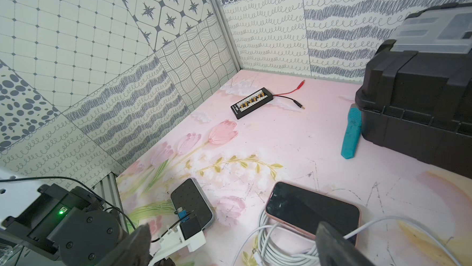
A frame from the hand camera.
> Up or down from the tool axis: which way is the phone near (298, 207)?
down
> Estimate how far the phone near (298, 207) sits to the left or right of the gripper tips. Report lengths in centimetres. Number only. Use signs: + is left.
-12.3
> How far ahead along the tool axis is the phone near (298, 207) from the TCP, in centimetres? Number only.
17.8
